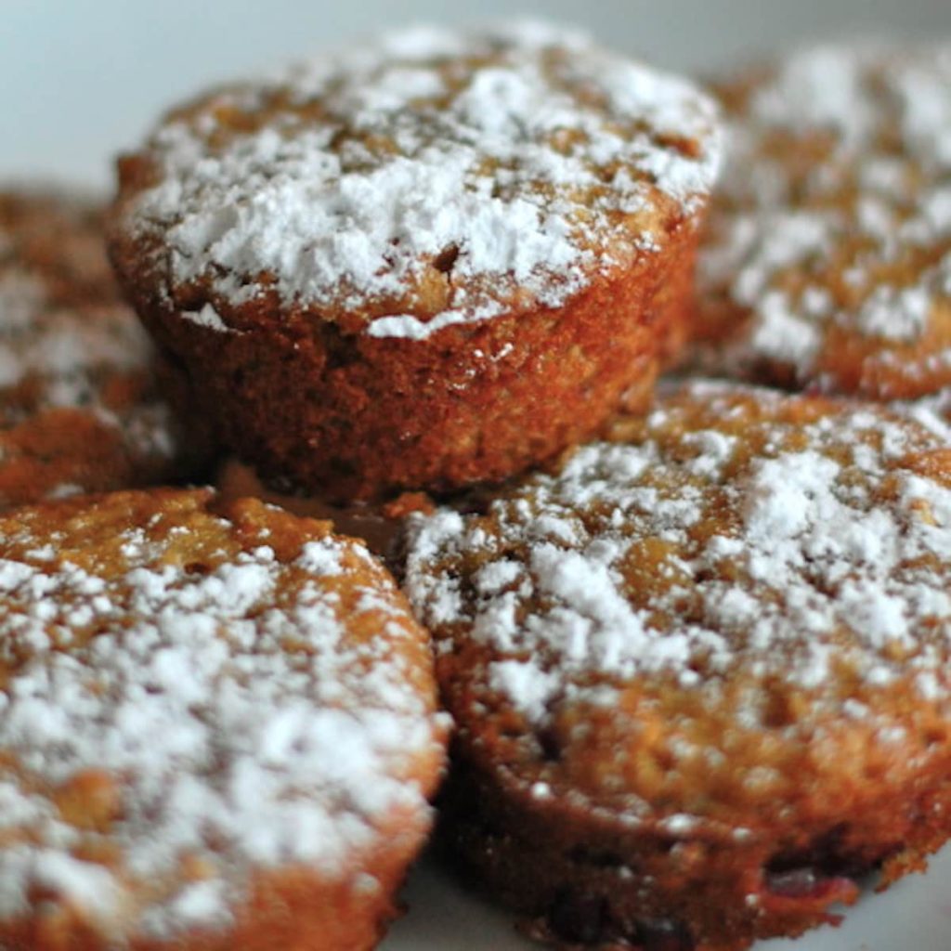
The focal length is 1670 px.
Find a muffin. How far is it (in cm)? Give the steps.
Pixel: (419, 252)
Opposite edges: (143, 314), (709, 186)
Size in pixels = √((709 - 143)² + (314 - 186)²) = 580 px
Real size ≈ 6.7 cm
Distance from the camera = focal length · real size / size in pixels = 1670 · 6.7 / 580 = 19.3 cm
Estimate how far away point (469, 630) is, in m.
0.180
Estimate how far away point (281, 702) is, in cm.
16.7
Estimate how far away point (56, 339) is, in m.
0.219
